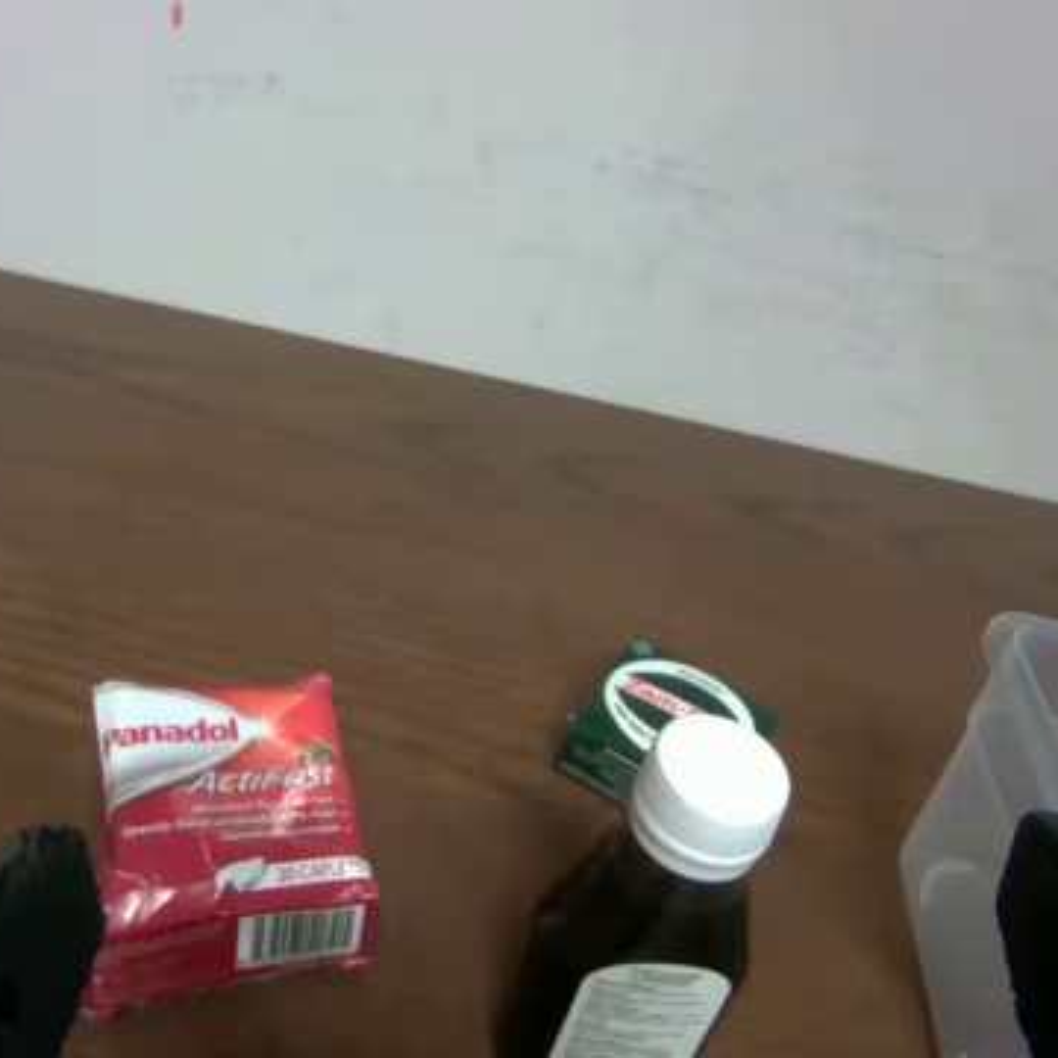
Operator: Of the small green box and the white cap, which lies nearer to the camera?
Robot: The white cap.
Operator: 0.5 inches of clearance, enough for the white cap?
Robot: No.
